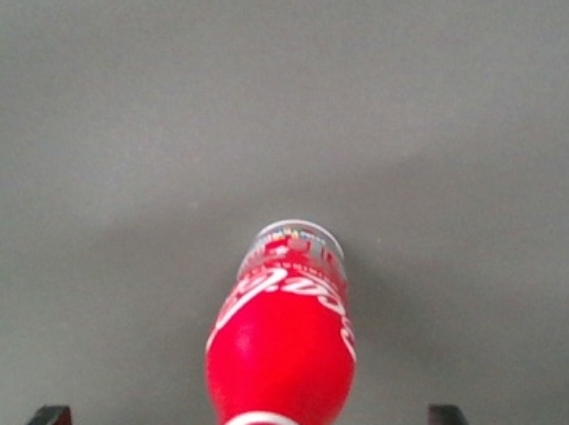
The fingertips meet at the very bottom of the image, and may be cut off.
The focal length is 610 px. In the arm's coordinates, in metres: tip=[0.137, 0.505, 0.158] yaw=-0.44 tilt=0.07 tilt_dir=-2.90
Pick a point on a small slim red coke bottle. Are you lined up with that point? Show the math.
Small slim red coke bottle: at (279, 353)
Going straight down, the gripper lands at: (243, 415)
Gap right in the image ≈ 0.008 m
Gap up in the image ≈ 0.003 m
Image right, in the arm's axes = (cos(yaw), sin(yaw)) = (cos(-0.44), sin(-0.44)) = (0.905, -0.426)
Image up, in the arm's axes = (-sin(yaw), cos(yaw)) = (0.426, 0.905)
Move = gap right · image right + gap up · image up = 0.008 · (0.905, -0.426) + 0.003 · (0.426, 0.905) = (0.009, -0.001) m
Target = tip + move = (0.137, 0.505) + (0.009, -0.001) = (0.146, 0.504) m
Length of the move = √(0.009² + (-0.001)²) = 0.009 m
Lined up (within 0.02 m)? 0.009 < 0.02, so yes
